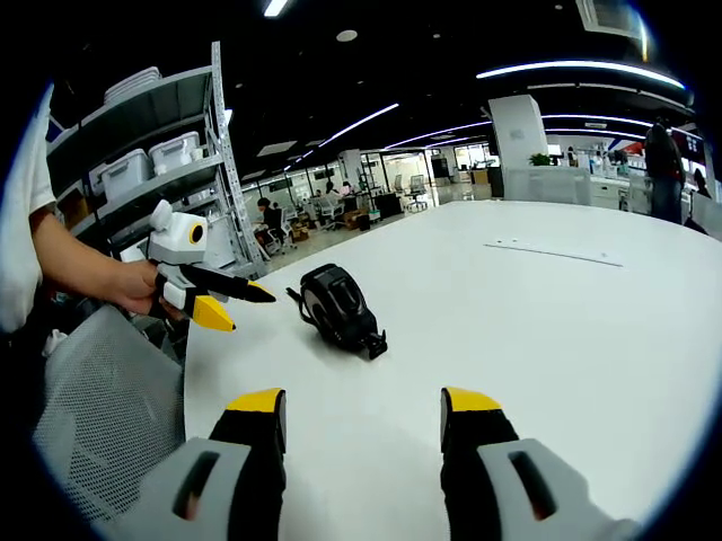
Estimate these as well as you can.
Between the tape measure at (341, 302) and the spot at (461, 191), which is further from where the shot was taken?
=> The spot at (461, 191) is further.
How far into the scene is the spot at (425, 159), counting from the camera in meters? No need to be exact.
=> Maybe 5.0 metres.
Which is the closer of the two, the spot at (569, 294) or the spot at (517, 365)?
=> The spot at (517, 365) is in front.
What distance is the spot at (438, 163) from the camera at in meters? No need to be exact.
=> The depth is 5.0 metres.
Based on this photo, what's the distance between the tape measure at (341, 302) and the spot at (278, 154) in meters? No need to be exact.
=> About 5.8 metres apart.
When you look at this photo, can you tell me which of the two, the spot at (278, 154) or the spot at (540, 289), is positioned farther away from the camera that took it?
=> It would be the spot at (278, 154).
